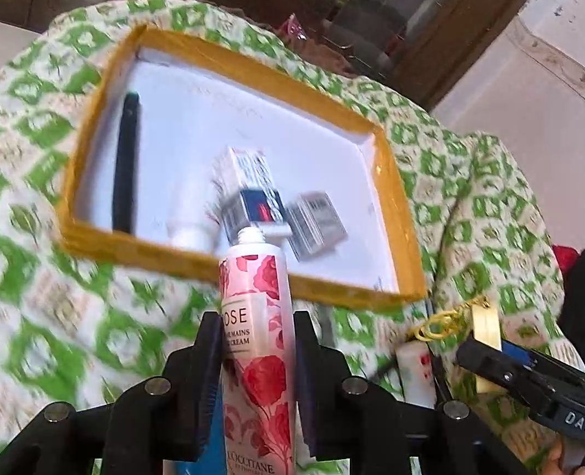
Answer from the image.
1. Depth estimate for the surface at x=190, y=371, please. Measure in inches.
I'd say 3 in.
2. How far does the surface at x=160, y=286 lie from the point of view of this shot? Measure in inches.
Maybe 8 in.
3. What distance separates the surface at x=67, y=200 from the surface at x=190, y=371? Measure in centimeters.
Just about 13 cm.
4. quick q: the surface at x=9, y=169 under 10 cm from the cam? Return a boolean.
false
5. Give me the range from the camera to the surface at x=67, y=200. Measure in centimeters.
15 cm from the camera.
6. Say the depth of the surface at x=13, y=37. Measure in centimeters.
It's about 82 cm away.
